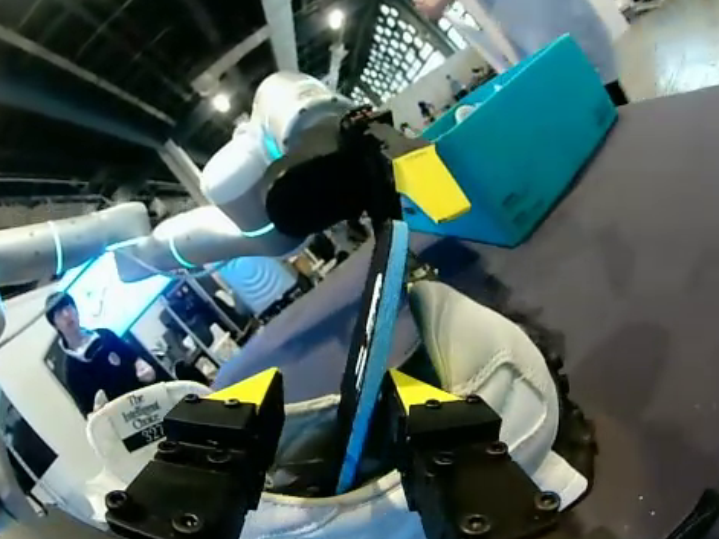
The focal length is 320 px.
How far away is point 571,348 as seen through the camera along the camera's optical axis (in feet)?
0.563

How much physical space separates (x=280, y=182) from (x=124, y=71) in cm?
600.3

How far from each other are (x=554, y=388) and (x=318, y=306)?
607mm

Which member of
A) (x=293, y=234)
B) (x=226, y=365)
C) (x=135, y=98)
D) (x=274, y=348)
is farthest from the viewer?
(x=135, y=98)

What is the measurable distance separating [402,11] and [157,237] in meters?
7.871

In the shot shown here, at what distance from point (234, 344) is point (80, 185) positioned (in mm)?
4804

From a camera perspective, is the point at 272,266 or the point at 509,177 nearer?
the point at 509,177

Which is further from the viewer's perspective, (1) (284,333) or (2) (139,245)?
(1) (284,333)

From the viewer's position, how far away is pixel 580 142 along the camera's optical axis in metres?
0.307

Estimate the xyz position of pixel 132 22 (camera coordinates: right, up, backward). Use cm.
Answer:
(-331.9, 367.7, -277.7)

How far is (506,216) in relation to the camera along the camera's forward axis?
302 mm

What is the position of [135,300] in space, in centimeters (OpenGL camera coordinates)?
(-149.3, -22.6, -177.0)

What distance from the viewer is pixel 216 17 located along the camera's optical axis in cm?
392.7

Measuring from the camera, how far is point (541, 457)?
0.342 feet

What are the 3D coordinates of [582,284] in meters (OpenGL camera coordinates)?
(0.170, -0.014, -0.202)

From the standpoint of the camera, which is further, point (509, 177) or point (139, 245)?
point (139, 245)

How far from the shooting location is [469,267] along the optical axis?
0.357 m

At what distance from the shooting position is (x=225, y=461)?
2.56 inches

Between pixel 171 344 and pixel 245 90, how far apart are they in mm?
5690

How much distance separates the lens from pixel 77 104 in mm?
3018

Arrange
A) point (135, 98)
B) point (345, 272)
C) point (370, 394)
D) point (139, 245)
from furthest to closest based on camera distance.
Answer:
point (135, 98) → point (345, 272) → point (139, 245) → point (370, 394)

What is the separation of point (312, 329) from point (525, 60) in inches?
23.90

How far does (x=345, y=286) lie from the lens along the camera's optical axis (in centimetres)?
65.7
